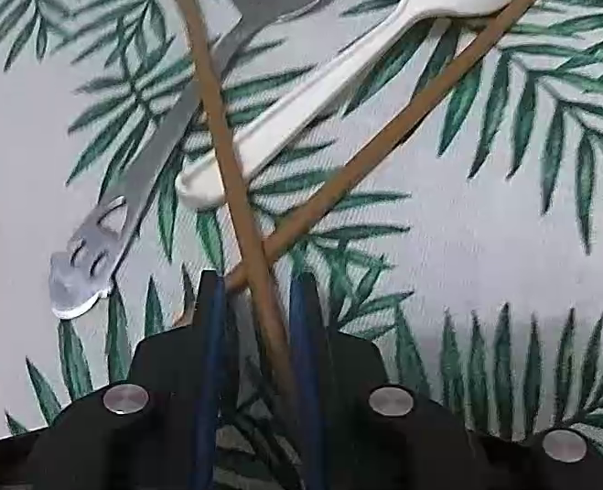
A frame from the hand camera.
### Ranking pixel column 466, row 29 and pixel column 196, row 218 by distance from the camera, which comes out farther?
Pixel column 466, row 29

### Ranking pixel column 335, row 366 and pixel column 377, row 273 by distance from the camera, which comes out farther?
Pixel column 377, row 273

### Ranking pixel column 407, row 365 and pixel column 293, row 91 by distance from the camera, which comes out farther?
Pixel column 293, row 91

